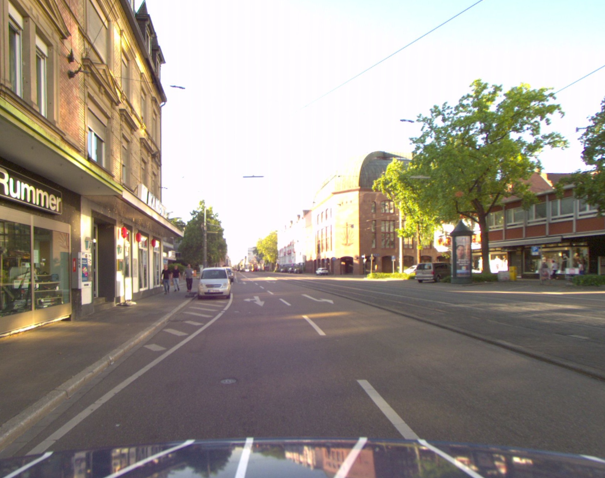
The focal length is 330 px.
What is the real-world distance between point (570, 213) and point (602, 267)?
5634 millimetres

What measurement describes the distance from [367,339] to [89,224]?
893 centimetres

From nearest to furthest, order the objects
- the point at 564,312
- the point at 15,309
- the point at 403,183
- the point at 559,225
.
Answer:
the point at 15,309 < the point at 564,312 < the point at 559,225 < the point at 403,183

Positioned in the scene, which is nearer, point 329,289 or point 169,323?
point 169,323

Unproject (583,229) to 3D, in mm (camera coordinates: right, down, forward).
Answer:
(22110, -481, 31195)

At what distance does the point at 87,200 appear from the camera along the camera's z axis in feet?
30.4

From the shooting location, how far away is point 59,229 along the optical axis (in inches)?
313

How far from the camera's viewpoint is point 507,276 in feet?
106

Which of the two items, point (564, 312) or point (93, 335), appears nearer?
point (93, 335)

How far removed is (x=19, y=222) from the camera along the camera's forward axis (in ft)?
20.5

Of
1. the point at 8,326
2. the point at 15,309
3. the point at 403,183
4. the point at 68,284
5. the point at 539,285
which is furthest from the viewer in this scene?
the point at 403,183

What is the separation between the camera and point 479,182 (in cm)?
3510

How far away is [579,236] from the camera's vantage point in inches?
1247

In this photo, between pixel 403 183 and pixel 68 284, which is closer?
pixel 68 284

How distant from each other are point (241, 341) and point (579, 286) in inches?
1024

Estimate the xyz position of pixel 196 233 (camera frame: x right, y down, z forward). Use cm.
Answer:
(-2024, -95, 6062)

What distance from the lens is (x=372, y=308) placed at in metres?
12.6

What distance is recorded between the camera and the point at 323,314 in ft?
37.5

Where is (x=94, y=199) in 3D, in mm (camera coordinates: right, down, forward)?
(-6150, -1183, 9138)

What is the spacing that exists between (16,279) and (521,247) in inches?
1667

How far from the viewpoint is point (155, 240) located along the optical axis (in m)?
18.6

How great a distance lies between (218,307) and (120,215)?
5359mm

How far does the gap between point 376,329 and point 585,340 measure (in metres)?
3.88
